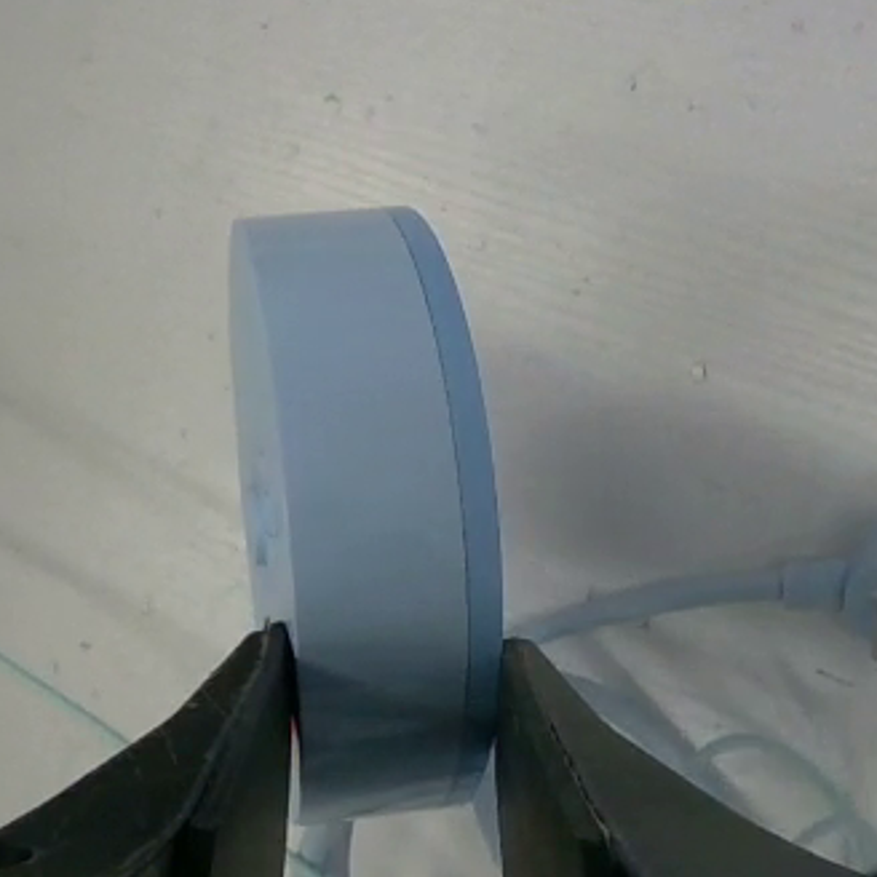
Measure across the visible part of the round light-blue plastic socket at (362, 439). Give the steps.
True span ≈ 8.5 cm
Edges: (340, 216), (400, 809)
Apparent span = √((400 − 340)² + (809 − 216)²) = 596 px
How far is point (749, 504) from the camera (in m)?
0.262
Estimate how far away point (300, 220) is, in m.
0.158
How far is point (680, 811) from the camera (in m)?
0.085
